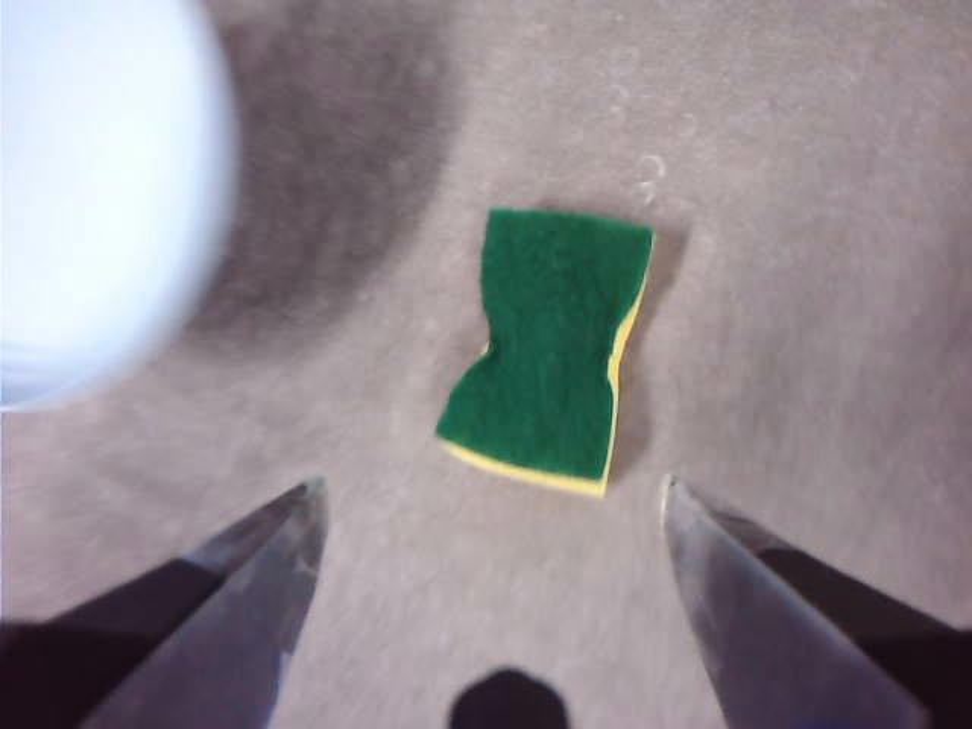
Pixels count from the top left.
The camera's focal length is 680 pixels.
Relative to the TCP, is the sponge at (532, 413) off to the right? Yep.
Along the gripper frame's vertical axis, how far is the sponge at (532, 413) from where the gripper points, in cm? Down: 3.5 centimeters.
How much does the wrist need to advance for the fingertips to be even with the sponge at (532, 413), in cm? 11.1 centimeters.
